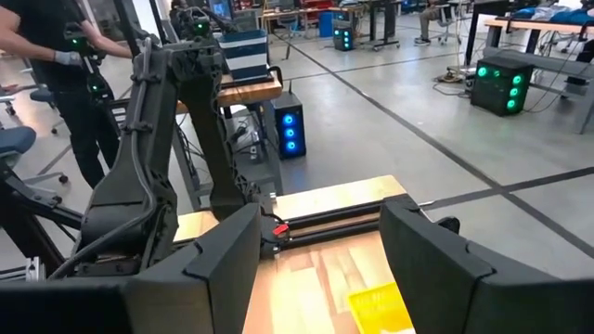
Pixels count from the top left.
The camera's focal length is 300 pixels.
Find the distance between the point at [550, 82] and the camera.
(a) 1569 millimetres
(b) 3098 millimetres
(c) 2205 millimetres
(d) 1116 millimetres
(b)
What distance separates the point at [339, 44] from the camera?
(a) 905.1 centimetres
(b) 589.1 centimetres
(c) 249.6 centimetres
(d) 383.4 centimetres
(b)
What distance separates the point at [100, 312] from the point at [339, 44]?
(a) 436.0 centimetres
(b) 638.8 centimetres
(b)
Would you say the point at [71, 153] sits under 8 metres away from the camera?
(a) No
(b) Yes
(b)
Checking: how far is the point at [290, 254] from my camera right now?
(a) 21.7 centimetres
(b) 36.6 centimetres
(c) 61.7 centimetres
(c)
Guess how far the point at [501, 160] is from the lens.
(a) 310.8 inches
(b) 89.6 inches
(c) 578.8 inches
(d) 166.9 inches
(b)
